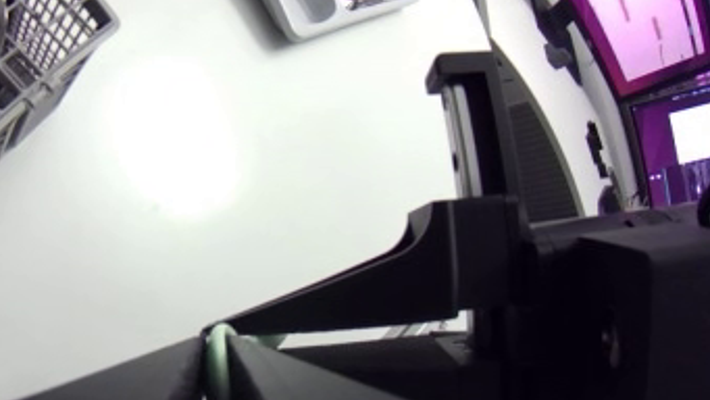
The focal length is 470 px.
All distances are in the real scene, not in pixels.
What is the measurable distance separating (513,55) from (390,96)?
533mm

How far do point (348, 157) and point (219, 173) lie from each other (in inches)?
6.24

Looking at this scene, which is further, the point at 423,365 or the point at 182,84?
the point at 182,84

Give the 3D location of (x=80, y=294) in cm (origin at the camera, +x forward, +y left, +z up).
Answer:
(26.8, 17.9, -6.3)

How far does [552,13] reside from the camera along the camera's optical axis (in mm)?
1278

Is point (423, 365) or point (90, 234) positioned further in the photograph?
point (90, 234)

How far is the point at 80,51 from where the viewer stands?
181mm

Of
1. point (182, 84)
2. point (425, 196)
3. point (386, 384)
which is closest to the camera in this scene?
point (386, 384)

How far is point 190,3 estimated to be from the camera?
1.229ft

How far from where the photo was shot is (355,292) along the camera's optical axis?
0.126 metres

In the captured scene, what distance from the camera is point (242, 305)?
0.362 metres

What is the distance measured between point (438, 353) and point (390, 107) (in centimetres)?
45.2

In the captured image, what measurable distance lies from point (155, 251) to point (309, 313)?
22.7 cm

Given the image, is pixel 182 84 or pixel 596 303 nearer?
pixel 596 303

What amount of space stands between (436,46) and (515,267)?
0.617 m

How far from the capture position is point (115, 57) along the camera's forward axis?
314 millimetres

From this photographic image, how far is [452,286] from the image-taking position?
12.0 centimetres

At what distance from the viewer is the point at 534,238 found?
12.3cm

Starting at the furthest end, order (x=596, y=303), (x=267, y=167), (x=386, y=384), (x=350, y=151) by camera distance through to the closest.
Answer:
(x=350, y=151)
(x=267, y=167)
(x=386, y=384)
(x=596, y=303)

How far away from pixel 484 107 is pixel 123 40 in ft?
0.975

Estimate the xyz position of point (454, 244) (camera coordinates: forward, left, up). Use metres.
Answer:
(0.121, -0.026, -0.011)

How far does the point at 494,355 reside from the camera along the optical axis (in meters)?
0.125

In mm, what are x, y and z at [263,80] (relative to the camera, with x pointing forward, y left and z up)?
(419, 80, 111)
